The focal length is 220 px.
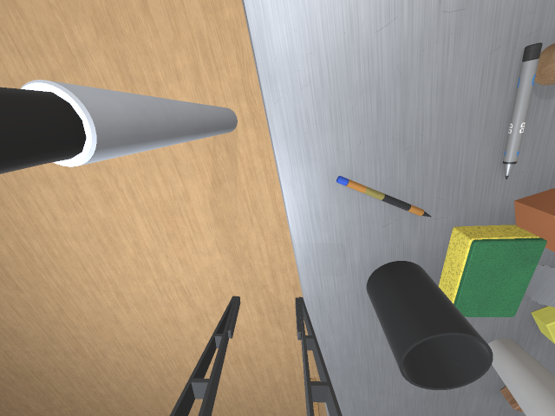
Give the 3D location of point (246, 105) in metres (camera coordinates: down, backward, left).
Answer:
(-0.384, -0.826, 0.115)

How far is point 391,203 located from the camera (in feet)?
0.852

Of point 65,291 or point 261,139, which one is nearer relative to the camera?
point 261,139

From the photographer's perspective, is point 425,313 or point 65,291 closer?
point 425,313

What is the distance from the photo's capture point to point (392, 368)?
1.240 ft

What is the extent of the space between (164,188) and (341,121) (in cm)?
93.3

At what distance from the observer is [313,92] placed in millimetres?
229

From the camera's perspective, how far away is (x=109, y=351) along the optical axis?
143.6cm

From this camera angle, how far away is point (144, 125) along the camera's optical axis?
1.053 ft

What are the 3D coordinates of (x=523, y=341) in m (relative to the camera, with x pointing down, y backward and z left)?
(0.202, -0.335, -0.373)

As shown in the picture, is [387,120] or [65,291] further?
[65,291]

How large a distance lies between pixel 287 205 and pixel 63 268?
1.519 m

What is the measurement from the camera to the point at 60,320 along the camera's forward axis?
1.355 m

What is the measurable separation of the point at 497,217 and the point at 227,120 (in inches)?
27.27

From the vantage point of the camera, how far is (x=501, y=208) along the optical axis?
0.856 ft

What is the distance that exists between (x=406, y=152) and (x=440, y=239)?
0.417ft

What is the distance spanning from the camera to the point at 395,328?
233 mm
